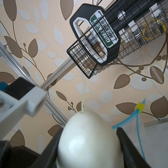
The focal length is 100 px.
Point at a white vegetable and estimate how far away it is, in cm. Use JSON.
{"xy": [89, 144], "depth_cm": 6.8}
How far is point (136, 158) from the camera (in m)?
0.062
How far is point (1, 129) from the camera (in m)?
0.108
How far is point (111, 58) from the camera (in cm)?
24.2
